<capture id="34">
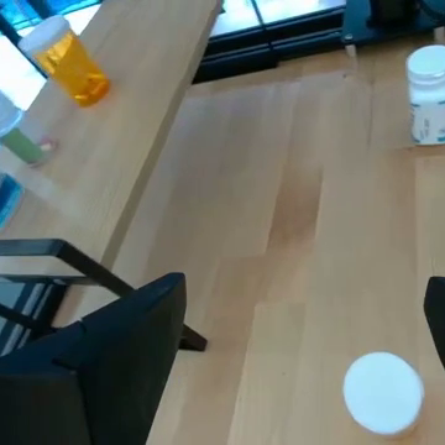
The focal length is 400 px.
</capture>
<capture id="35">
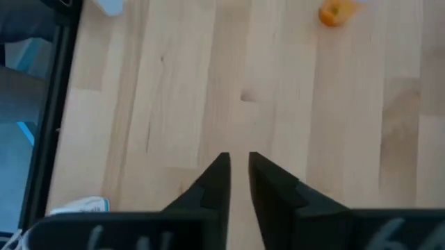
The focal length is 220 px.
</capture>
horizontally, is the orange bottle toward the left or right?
right
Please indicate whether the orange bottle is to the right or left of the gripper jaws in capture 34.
left
